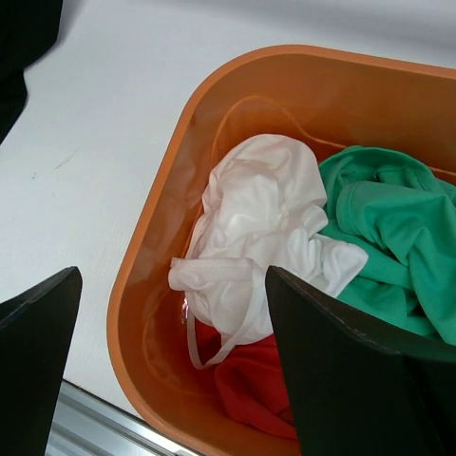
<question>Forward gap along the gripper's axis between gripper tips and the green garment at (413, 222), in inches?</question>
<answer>3.0</answer>
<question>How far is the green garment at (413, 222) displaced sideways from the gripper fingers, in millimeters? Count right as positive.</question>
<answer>156</answer>
